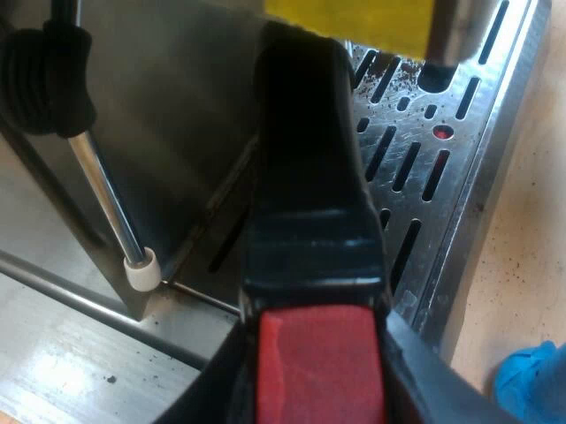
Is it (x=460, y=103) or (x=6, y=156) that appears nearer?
(x=6, y=156)

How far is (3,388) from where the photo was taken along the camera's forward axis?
23.3 centimetres

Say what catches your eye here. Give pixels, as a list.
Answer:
- holder (304, 159)

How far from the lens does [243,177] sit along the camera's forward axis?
288 millimetres

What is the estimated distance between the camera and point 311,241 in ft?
0.315

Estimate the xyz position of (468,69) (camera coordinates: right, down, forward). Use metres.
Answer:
(0.108, -0.095, 0.328)

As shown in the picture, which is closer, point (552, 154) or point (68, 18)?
point (68, 18)

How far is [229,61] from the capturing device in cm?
24.5

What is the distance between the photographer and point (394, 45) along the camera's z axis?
75mm

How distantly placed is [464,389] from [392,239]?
0.618 feet

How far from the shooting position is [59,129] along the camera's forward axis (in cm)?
15.2

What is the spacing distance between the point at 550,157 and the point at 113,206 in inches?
11.34

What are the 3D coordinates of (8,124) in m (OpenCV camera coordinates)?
(-0.082, -0.029, 0.157)

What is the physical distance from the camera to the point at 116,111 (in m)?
0.183

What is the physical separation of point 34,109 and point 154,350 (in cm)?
13.0

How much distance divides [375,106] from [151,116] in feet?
0.506

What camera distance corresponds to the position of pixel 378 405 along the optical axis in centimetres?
8.7

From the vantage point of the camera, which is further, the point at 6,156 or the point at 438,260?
the point at 438,260
